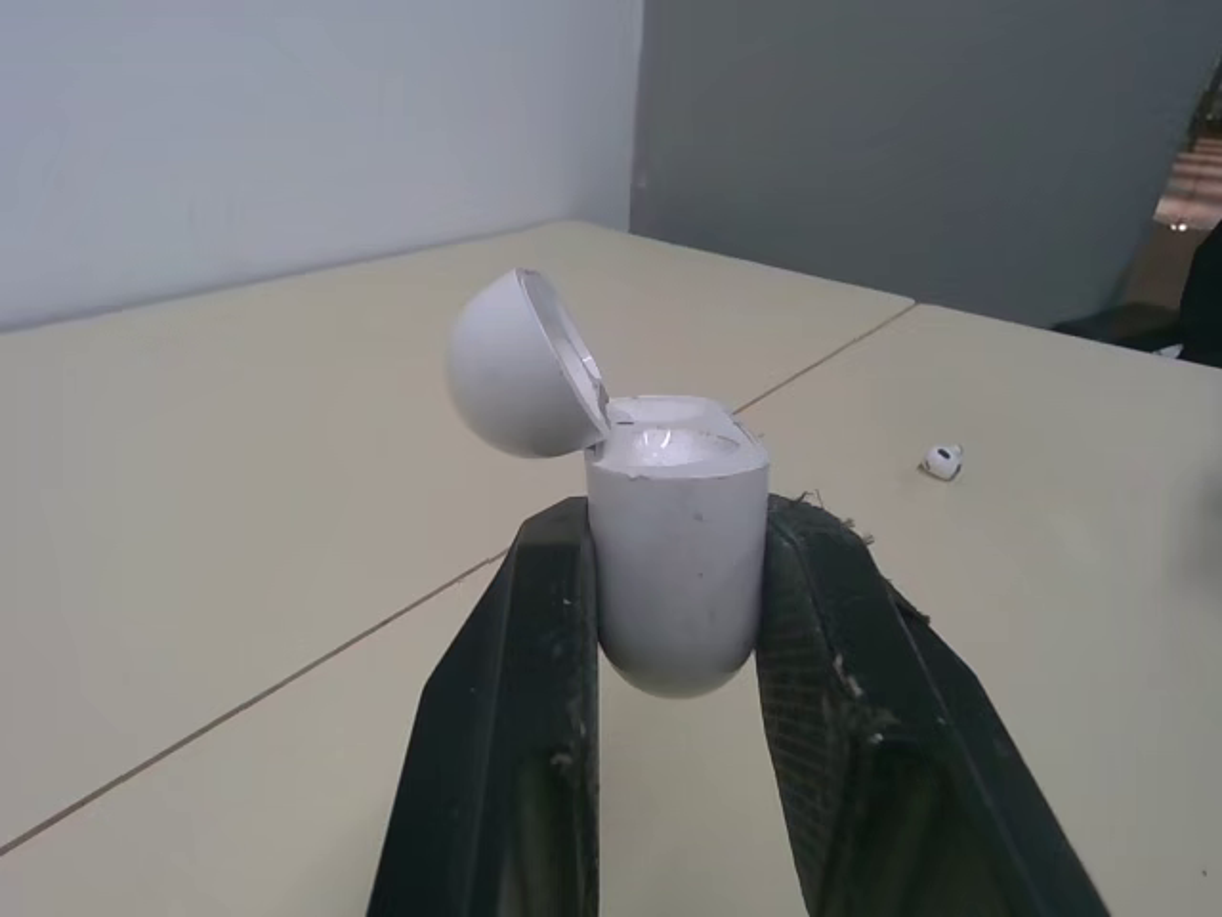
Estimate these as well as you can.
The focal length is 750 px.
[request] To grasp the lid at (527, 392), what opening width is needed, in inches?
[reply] About 0.6 in
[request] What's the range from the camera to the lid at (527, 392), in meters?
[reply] About 0.077 m
